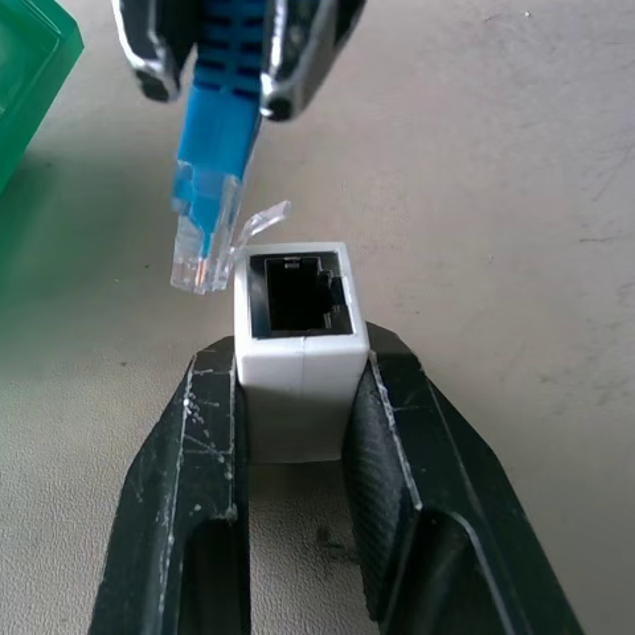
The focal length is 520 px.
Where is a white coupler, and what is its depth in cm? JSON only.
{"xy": [296, 347], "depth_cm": 6.9}
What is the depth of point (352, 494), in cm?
8.1
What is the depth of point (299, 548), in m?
0.08
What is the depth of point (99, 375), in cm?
10.5
